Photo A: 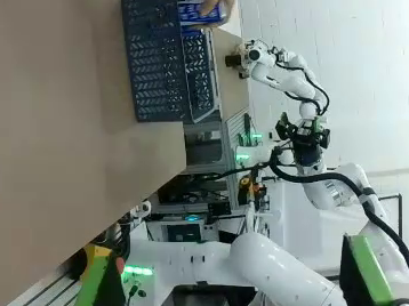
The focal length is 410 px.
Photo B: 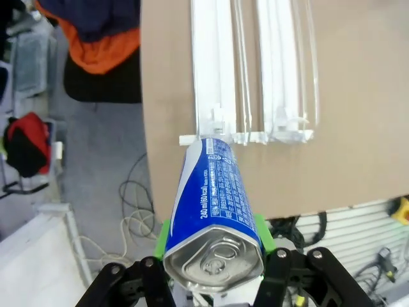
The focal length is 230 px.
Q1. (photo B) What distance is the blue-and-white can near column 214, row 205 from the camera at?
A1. 4.8 inches

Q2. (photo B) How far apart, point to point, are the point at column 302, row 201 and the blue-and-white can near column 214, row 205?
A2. 15.0 inches

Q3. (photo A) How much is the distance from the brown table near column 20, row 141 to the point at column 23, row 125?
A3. 0.9 inches

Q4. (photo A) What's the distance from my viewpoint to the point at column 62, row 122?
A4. 23.8 inches

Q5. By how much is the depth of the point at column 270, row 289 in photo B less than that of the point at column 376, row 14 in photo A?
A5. 146.9 inches

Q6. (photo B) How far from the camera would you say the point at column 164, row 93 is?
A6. 15.2 inches

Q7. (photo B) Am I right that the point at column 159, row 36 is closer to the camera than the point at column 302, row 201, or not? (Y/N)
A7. Y

